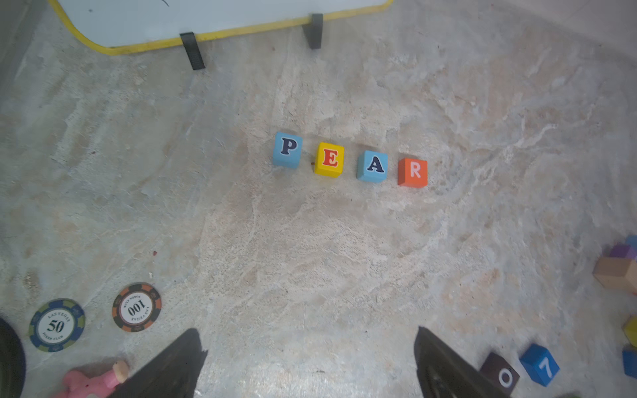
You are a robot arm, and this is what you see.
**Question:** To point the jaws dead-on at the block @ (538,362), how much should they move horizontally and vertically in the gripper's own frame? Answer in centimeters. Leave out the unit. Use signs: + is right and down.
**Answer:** 26.7, 17.6

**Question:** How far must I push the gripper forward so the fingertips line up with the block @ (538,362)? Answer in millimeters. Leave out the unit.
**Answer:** 92

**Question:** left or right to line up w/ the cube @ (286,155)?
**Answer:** left

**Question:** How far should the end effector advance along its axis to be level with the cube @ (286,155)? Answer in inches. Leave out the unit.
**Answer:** 6.6

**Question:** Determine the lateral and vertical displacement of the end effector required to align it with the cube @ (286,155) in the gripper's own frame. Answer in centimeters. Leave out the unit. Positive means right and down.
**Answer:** -2.4, -3.0

